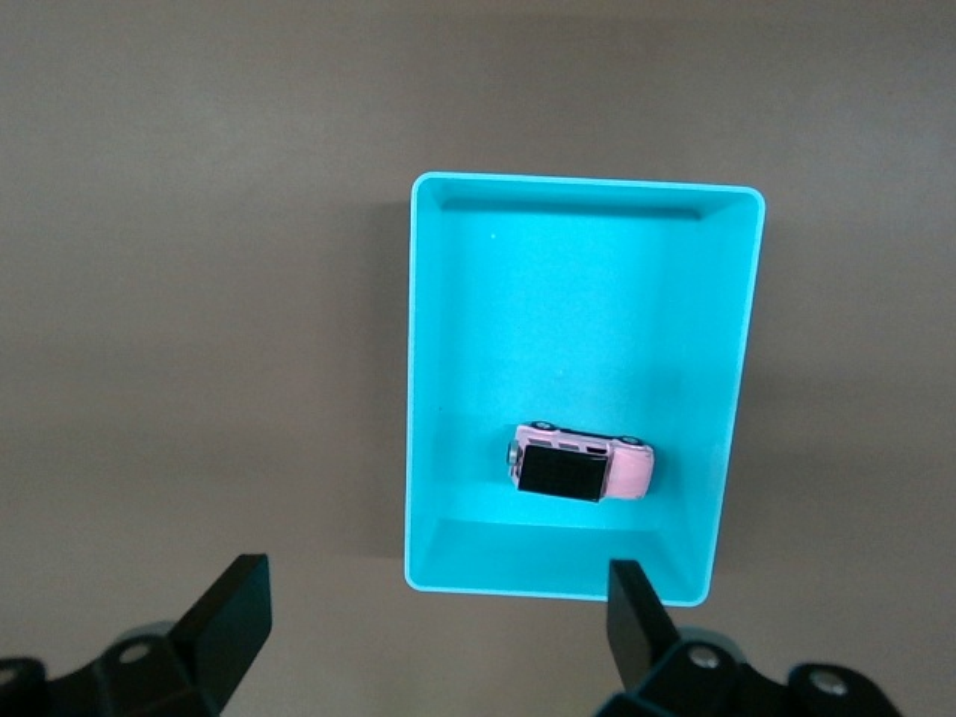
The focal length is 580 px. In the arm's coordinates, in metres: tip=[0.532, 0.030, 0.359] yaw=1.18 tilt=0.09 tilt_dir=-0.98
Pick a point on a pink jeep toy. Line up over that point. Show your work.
Pink jeep toy: at (556, 462)
Spot straight below the gripper: (484, 352)
Gap right in the image: about 0.061 m
Gap up in the image: about -0.084 m
Image right, in the arm's axes = (cos(yaw), sin(yaw)) = (cos(1.18), sin(1.18)) = (0.381, 0.925)
Image up, in the arm's axes = (-sin(yaw), cos(yaw)) = (-0.925, 0.381)
Move = gap right * image right + gap up * image up = 0.061 * (0.381, 0.925) + (-0.084) * (-0.925, 0.381) = (0.101, 0.024) m
New position = tip + move = (0.532, 0.030) + (0.101, 0.024) = (0.633, 0.054) m
Distance to move = sqrt(0.101^2 + 0.024^2) = 0.104 m
Lined up to begin with (within 0.02 m)? 0.104 >= 0.02, so no
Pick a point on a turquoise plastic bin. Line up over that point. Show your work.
Turquoise plastic bin: at (583, 305)
Spot straight below the gripper: (484, 352)
Gap right in the image: about 0.087 m
Gap up in the image: about 0.041 m
Image right, in the arm's axes = (cos(yaw), sin(yaw)) = (cos(1.18), sin(1.18)) = (0.381, 0.925)
Image up, in the arm's axes = (-sin(yaw), cos(yaw)) = (-0.925, 0.381)
Move = gap right * image right + gap up * image up = 0.087 * (0.381, 0.925) + 0.041 * (-0.925, 0.381) = (-0.005, 0.096) m
New position = tip + move = (0.532, 0.030) + (-0.005, 0.096) = (0.527, 0.126) m
Distance to move = sqrt((-0.005)^2 + 0.096^2) = 0.096 m
Lined up to begin with (within 0.02 m)? 0.096 >= 0.02, so no
